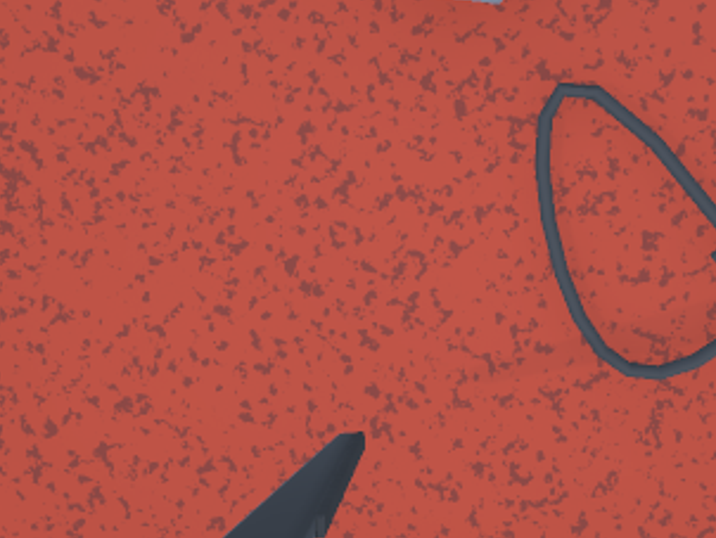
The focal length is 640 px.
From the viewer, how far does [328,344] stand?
0.179 metres

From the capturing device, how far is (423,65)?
0.159 meters

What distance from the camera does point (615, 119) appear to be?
15.0cm

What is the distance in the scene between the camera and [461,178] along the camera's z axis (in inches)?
6.39

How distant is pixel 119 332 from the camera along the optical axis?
191 millimetres

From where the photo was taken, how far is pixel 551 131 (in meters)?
0.152

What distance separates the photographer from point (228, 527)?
0.195 meters

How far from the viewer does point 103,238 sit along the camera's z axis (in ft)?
0.612
